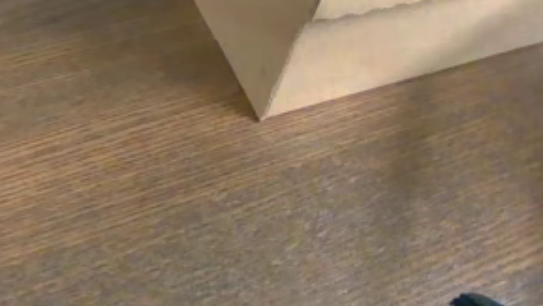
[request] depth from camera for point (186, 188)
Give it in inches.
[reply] 9.0 inches
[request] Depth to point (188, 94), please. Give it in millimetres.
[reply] 250 millimetres
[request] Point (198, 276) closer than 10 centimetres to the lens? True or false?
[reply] False
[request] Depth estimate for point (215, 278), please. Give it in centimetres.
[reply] 21.3 centimetres
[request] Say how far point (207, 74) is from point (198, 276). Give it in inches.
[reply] 3.5 inches
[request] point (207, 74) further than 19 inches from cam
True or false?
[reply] False
